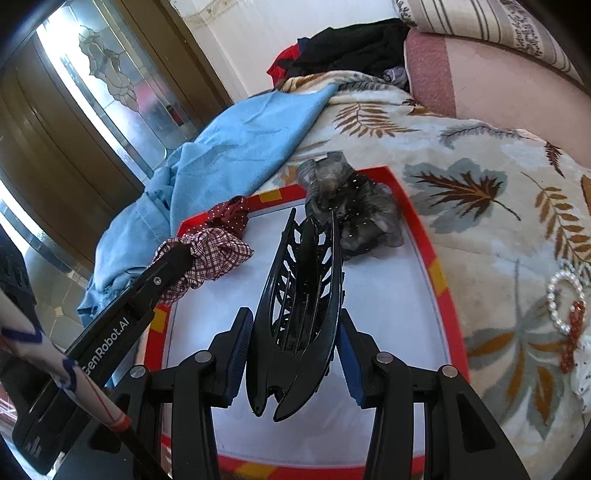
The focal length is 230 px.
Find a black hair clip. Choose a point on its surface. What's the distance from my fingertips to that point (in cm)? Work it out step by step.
Where the fingertips would meet: at (293, 317), depth ≈ 12.9 cm
Black hair clip: at (299, 307), depth ≈ 11.1 cm
Ahead = object depth - fingertip depth = 11.1 - 12.9 = -1.8 cm
Right of the fingertips ≈ 0.3 cm
Down from the fingertips ≈ -1.1 cm
Distance = √(ahead² + right² + down²) = √((-1.8)² + 0.3² + (-1.1)²) = 2.1 cm
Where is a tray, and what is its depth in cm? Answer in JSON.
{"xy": [441, 282], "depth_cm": 13.3}
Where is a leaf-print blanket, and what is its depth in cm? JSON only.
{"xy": [480, 207], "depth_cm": 17.4}
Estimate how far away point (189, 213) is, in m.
0.300
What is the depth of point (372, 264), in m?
0.184
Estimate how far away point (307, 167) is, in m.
0.167
